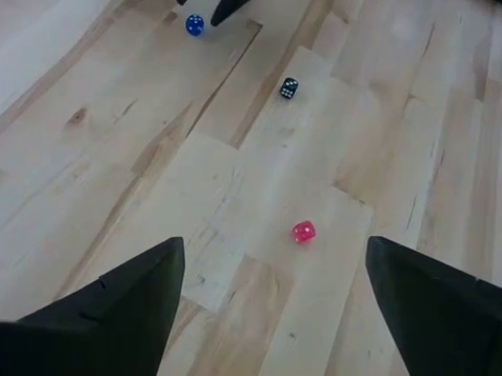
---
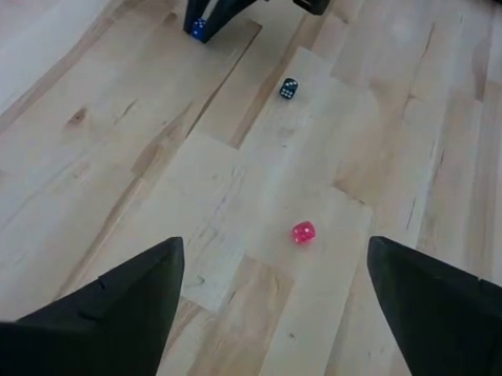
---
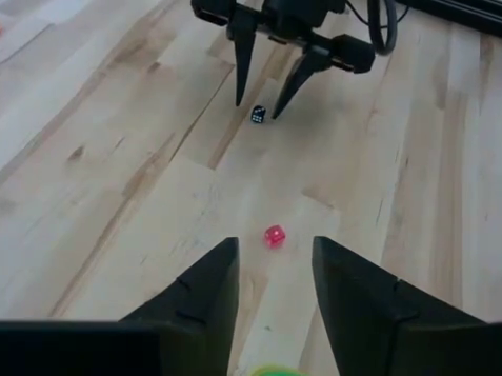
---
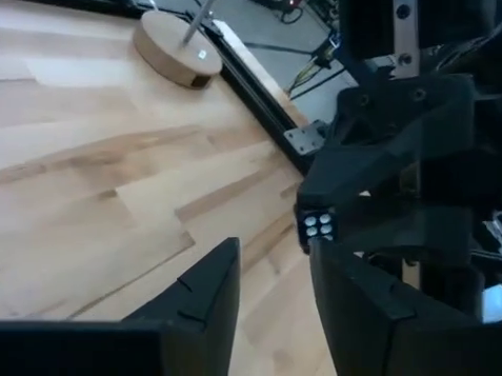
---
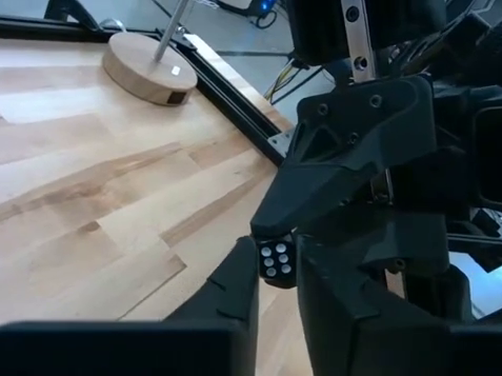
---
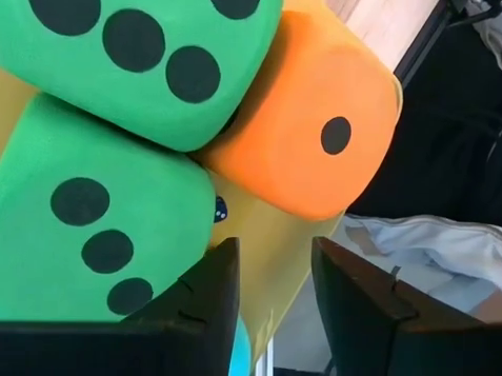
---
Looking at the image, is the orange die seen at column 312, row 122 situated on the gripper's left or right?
Right
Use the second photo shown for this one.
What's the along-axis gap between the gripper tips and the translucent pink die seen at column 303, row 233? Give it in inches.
5.6 in
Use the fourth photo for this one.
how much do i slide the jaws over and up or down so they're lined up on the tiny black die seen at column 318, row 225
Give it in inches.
Right by 0.5 in, up by 0.2 in
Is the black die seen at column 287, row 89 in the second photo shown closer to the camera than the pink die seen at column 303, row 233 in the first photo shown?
No
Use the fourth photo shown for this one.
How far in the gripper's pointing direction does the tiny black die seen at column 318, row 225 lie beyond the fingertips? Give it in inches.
0.3 in
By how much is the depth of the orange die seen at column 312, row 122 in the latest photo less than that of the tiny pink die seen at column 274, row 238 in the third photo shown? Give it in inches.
6.1 in
